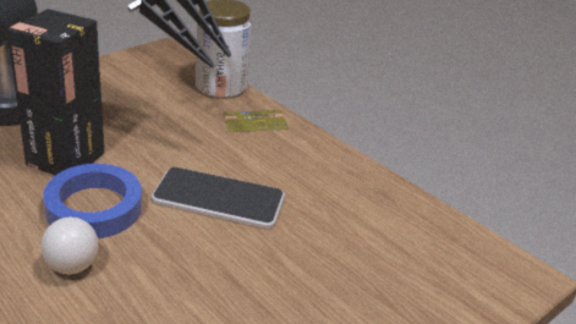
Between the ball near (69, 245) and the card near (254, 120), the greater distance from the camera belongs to the card.
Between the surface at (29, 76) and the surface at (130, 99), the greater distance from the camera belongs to the surface at (130, 99).
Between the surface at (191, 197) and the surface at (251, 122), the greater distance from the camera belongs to the surface at (251, 122).
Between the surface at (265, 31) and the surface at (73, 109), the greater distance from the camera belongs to the surface at (265, 31).
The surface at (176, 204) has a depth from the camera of 76.2 cm.
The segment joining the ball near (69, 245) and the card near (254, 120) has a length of 38.4 cm.
